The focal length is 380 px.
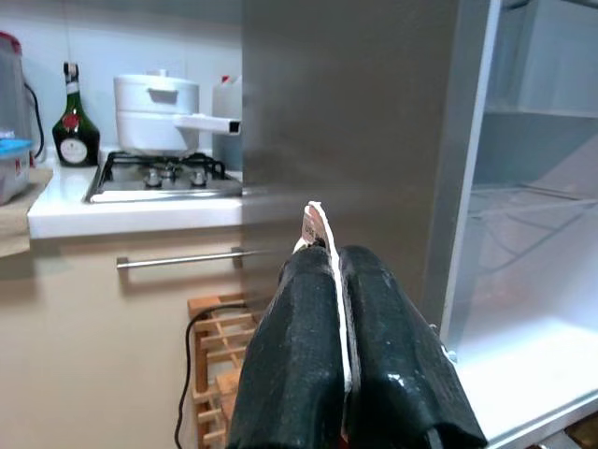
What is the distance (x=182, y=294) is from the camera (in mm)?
627

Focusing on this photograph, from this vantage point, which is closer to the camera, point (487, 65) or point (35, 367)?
point (487, 65)

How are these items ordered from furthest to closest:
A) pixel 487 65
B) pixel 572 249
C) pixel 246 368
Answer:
pixel 572 249
pixel 487 65
pixel 246 368

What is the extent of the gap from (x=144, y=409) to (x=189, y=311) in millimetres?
197

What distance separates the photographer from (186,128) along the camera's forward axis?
0.82 meters

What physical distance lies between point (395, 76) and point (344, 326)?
220mm

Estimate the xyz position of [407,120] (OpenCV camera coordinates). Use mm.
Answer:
(68, -66, 240)

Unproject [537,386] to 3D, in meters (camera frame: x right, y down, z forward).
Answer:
(0.259, 0.178, 0.413)

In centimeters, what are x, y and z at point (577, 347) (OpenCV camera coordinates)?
(35.1, 15.6, 47.9)

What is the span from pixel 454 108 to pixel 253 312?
0.45m

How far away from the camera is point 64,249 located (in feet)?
1.76

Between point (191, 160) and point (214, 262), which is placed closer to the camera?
point (214, 262)

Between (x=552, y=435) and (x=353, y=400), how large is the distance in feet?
1.48

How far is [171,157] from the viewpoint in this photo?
0.85 meters

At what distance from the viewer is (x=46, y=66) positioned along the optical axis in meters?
0.89

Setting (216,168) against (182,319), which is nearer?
(182,319)

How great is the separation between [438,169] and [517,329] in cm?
39.7

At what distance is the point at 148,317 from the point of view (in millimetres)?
614

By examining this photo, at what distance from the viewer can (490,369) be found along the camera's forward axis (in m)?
0.44

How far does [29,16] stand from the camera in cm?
85.4

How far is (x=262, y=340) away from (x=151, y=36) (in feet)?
3.54

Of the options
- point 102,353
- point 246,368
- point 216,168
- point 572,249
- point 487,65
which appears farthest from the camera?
point 216,168

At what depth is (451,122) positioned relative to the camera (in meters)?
0.22
